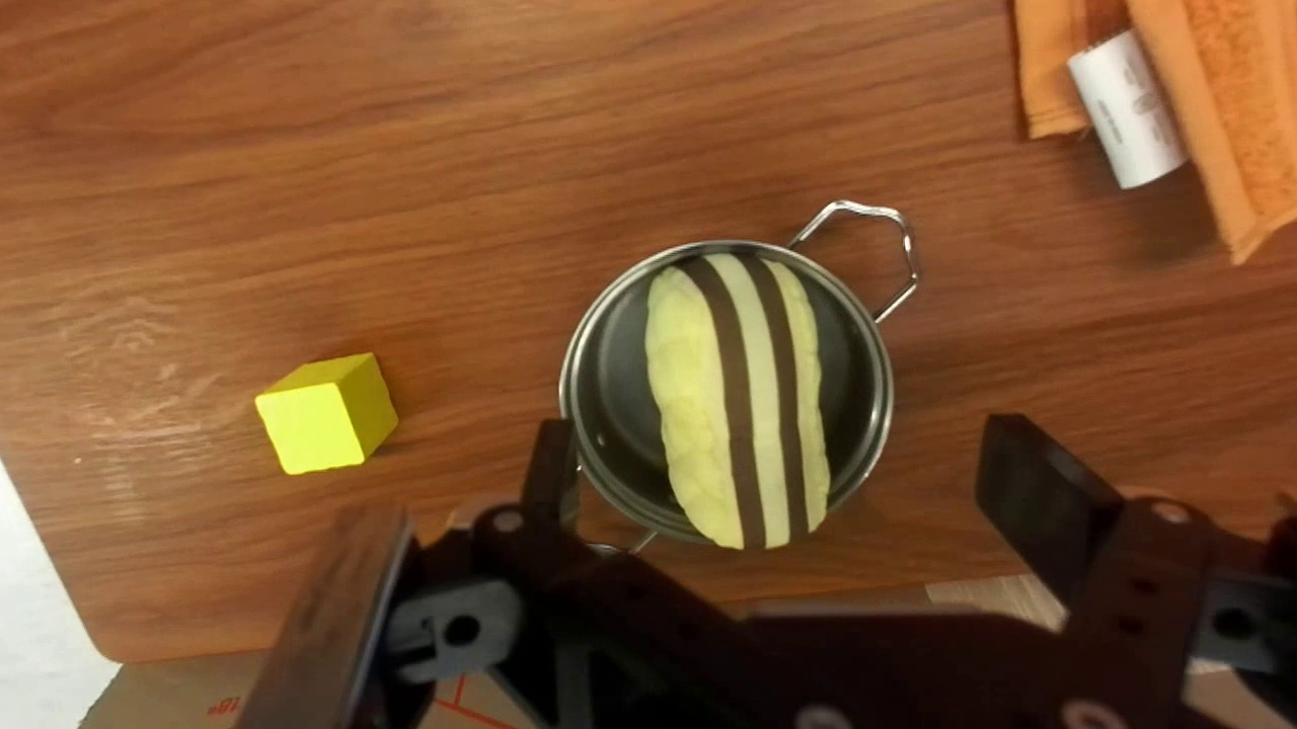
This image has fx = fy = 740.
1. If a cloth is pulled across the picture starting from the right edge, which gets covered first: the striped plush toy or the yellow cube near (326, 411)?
the striped plush toy
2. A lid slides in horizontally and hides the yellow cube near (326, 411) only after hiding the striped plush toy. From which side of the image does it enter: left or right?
right
